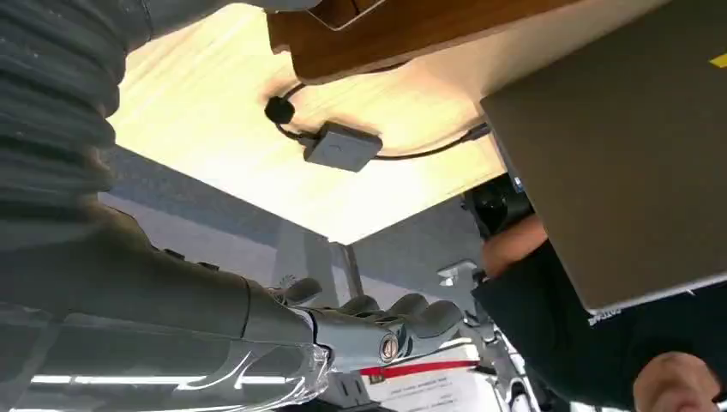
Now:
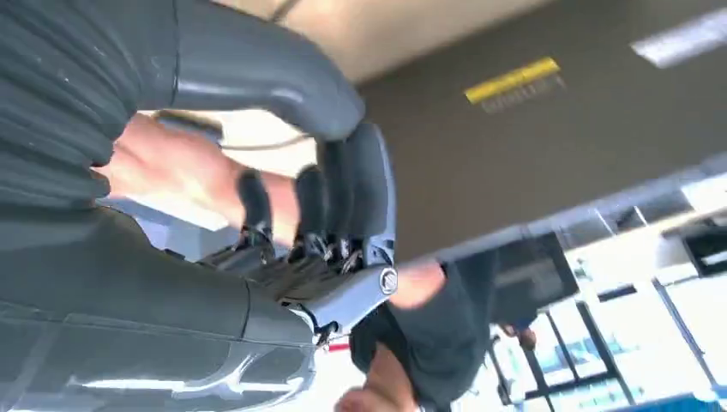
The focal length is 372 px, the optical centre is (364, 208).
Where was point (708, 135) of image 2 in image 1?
out of view
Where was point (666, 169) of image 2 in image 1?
out of view
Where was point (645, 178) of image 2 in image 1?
out of view
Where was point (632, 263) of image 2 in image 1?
out of view
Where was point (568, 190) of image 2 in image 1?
out of view
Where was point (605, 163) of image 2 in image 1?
out of view
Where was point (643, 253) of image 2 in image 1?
out of view
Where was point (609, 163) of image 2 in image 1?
out of view
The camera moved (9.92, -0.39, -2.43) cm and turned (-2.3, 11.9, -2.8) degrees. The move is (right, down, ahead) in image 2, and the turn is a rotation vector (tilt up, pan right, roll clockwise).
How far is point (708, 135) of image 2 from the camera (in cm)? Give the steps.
Match in image 1: out of view, so can't triangulate
Depth ≈ 21.0 cm
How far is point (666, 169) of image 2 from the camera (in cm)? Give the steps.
Match in image 1: out of view, so can't triangulate
Depth ≈ 20.6 cm
